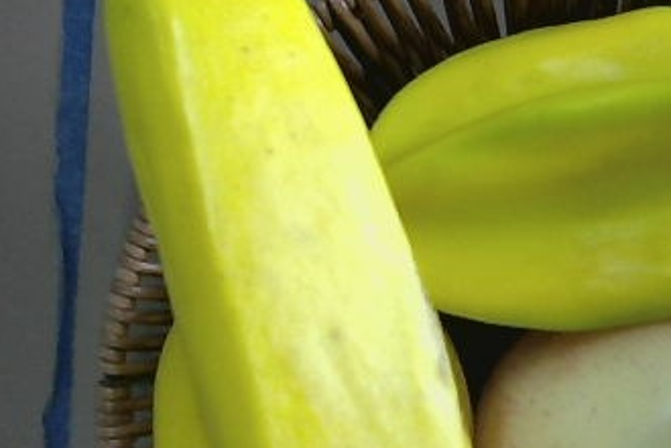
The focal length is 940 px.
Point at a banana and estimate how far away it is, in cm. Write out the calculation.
Location: (310, 326)
Edges: (168, 283), (399, 220)
Span in pixels = sqrt((399 - 168)^2 + (283 - 220)^2) = 239 px
Real span ≈ 3.5 cm
Distance from the camera = focal length * real span / span in pixels = 940 * 3.5 / 239 = 13.8 cm
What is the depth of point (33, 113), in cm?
28.5
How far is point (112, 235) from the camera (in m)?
0.281
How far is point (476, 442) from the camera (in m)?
0.199
